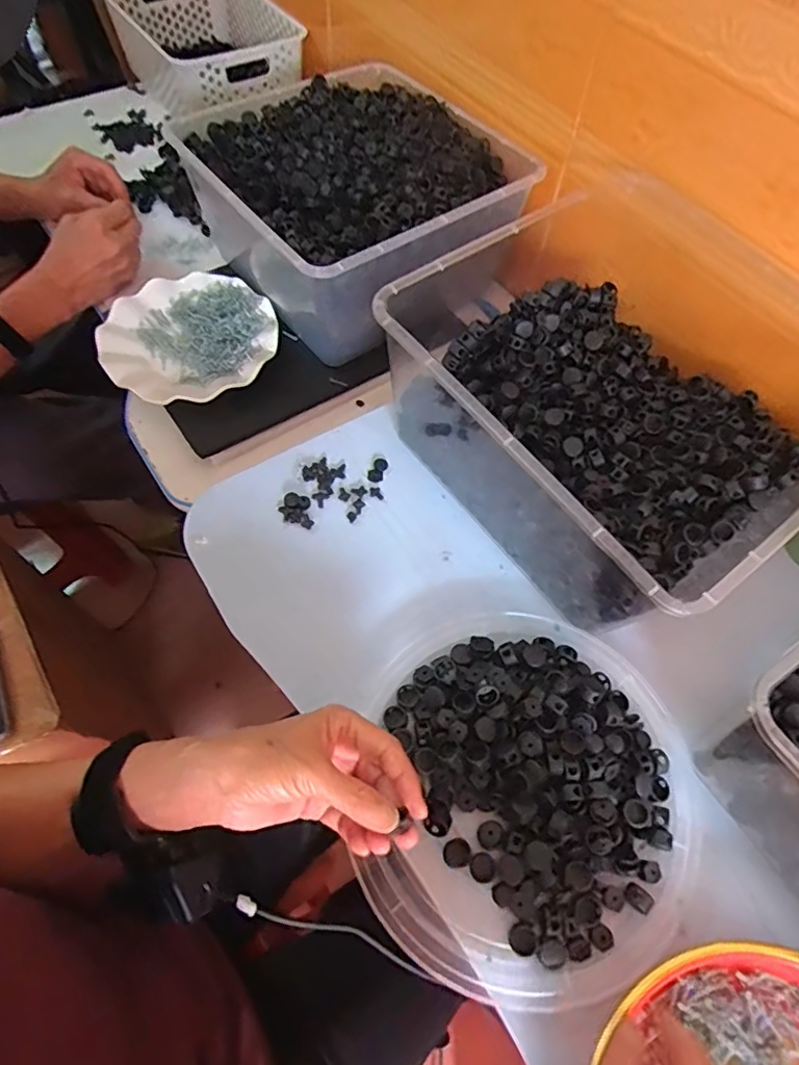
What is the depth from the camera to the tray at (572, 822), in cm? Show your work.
Edge pixels: (522, 613), (522, 1012)
Physical size parallel to the image plane: about 26.6 cm
Size in the image = 1012 - 613 = 399 px
Focal length: about 580 px
Distance from the camera = focal length * physical size / size in the image = 580 * 26.6 / 399 = 38.7 cm
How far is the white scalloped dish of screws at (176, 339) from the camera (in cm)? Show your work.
Edge pixels: (95, 336), (280, 336)
Physical size parallel to the image plane: about 20.0 cm
Size in the image = 280 - 95 = 185 px
Distance from the camera = focal length * physical size / size in the image = 580 * 20.0 / 185 = 62.7 cm
